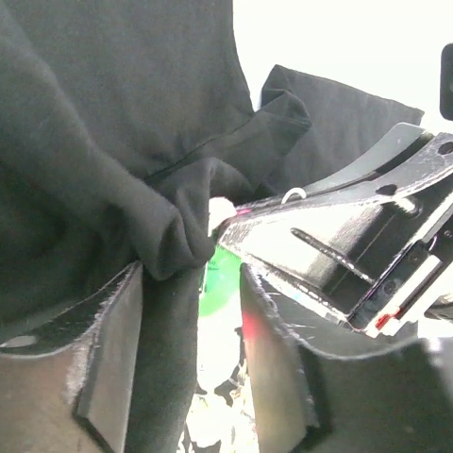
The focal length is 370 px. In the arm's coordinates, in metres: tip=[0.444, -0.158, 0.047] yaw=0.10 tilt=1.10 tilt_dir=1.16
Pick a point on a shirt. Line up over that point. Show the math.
Shirt: at (168, 241)
Spot straight below the gripper: (189, 272)
Gap right in the image: about -0.013 m
Gap up in the image: about 0.012 m
Image right, in the arm's axes = (cos(yaw), sin(yaw)) = (cos(0.10), sin(0.10)) = (0.995, 0.100)
Image up, in the arm's axes = (-sin(yaw), cos(yaw)) = (-0.100, 0.995)
Move = gap right * image right + gap up * image up = -0.013 * (0.995, 0.100) + 0.012 * (-0.100, 0.995) = (-0.014, 0.011) m
Goal = tip + move = (0.444, -0.158) + (-0.014, 0.011) = (0.430, -0.147) m
Length of the move = sqrt((-0.014)^2 + 0.011^2) = 0.018 m
Lined up before moving (within 0.02 m)? 0.018 < 0.02, so yes
